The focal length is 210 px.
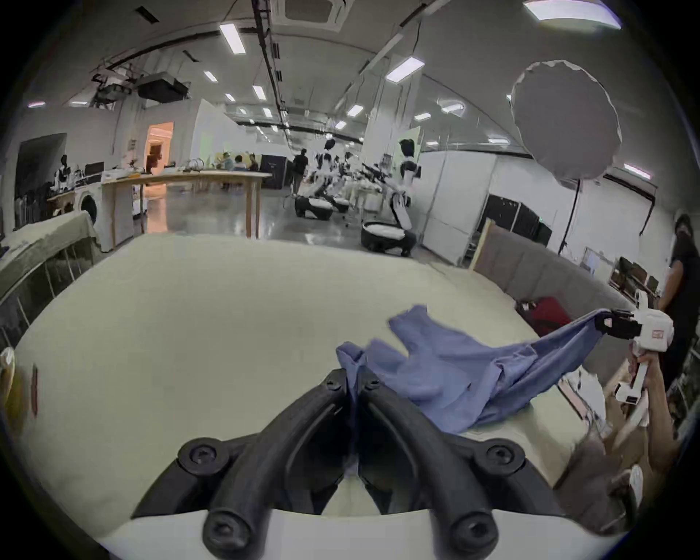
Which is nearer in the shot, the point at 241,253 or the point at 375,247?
the point at 241,253

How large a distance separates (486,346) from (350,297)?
42.6 centimetres

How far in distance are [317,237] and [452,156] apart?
252.8 centimetres

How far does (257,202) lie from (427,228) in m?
2.691

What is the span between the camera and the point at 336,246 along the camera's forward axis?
257.3 cm

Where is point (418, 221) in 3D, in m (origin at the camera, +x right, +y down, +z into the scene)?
(1.250, -1.091, 3.563)

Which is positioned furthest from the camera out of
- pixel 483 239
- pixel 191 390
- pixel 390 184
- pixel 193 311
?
pixel 390 184

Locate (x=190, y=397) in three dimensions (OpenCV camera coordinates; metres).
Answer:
(-0.252, 0.183, 0.227)

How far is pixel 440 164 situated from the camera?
116.07 inches

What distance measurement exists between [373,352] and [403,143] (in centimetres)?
264.2

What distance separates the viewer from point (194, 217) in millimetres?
2705

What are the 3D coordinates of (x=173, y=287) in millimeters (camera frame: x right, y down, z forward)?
(-503, 18, 449)

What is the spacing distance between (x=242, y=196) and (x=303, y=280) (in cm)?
565.9

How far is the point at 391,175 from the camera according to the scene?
2404mm

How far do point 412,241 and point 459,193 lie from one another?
3.729 ft

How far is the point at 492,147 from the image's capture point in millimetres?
5655

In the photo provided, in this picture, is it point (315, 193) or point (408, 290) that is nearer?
point (408, 290)

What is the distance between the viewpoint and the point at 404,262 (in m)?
1.061

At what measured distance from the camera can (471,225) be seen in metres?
2.498

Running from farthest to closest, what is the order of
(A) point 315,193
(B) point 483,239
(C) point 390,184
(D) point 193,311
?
(A) point 315,193 > (C) point 390,184 > (B) point 483,239 > (D) point 193,311

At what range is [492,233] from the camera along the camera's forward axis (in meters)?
1.106

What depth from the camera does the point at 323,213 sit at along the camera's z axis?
3609 millimetres

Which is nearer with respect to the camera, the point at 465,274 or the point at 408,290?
the point at 408,290
